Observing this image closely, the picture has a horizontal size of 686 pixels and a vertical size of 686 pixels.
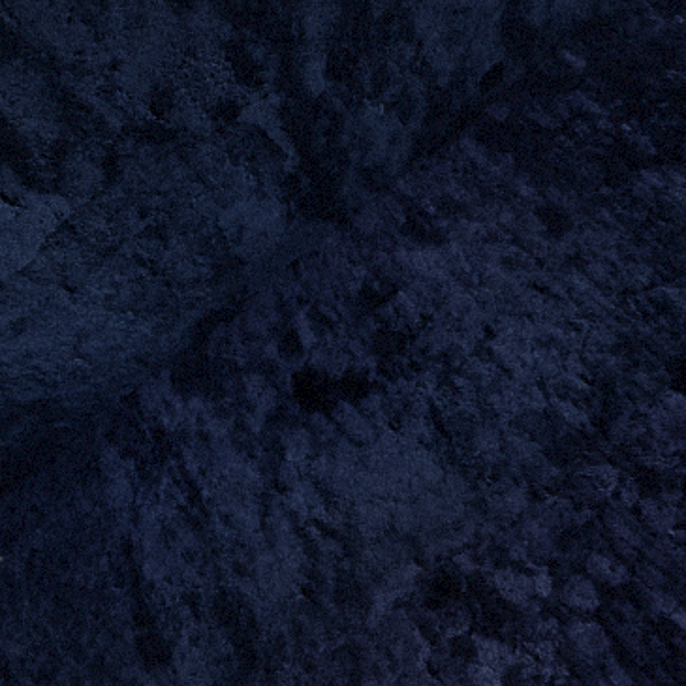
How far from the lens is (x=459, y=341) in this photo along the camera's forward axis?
131 inches

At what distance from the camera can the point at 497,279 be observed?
3.41 m

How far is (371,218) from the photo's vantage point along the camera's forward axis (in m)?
3.84

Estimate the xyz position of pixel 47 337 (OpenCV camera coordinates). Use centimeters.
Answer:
(-155, -2, 314)

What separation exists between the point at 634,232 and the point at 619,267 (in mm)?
223

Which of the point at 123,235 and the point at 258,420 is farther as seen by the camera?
the point at 258,420

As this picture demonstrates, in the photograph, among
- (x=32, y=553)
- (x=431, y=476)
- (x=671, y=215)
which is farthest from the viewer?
(x=32, y=553)

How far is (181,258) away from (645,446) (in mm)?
2487

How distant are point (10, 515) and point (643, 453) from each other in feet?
12.1

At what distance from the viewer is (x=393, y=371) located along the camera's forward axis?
3364 millimetres

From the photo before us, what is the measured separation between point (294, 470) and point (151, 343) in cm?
118

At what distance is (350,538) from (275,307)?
1.51 meters

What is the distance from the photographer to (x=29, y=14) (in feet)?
7.10

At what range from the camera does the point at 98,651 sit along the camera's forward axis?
3172 millimetres

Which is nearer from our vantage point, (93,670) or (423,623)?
(423,623)

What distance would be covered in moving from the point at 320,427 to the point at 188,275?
113cm

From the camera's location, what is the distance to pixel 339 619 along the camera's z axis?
9.31 ft

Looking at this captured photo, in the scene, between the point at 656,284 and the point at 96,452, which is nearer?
the point at 656,284

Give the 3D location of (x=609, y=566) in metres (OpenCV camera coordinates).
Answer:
(1.04, 0.88, 2.31)

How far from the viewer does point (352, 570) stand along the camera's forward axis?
2.96 meters

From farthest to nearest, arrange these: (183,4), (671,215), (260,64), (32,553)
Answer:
(32,553)
(671,215)
(260,64)
(183,4)

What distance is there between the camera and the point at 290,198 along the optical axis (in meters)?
3.47

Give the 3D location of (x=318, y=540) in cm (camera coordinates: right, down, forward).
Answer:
(-13, 105, 308)
